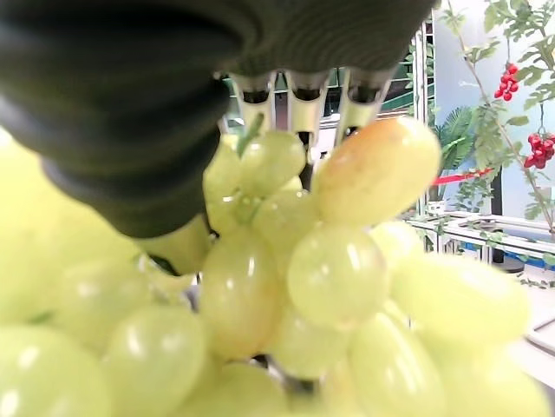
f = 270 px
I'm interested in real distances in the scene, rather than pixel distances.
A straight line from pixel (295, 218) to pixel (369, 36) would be 2 inches long.
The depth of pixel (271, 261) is 4 inches.
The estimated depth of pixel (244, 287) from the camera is 4 inches.
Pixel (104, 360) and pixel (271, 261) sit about 2 inches from each other.
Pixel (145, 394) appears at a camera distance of 3 inches.
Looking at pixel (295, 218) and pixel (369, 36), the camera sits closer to pixel (369, 36).
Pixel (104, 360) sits 3 inches from the camera.
